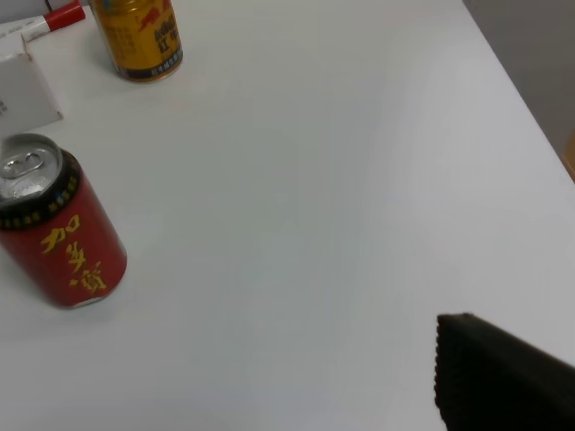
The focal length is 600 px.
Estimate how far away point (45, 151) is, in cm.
35.7
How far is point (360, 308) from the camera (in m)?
0.40
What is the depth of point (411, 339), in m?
0.38
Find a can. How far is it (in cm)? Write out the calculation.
Position in the image: (35, 200)
Edge pixels: (10, 254), (89, 183)
Span in the image = sqrt((89 - 10)^2 + (254 - 183)^2) = 106 px
Actual span ≈ 6.3 cm
Depth = focal length * actual span / span in the image = 600 * 6.3 / 106 = 35.7 cm
